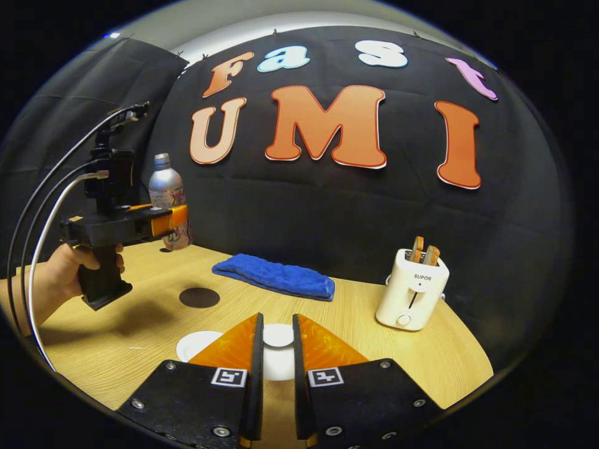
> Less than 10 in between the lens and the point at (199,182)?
no
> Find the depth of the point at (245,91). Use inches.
24.2 in
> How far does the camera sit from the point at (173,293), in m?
0.390 m
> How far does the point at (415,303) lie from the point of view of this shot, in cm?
31.8 cm
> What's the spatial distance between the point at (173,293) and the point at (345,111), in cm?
73.6 cm
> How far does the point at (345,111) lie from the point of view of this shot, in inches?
19.4 in
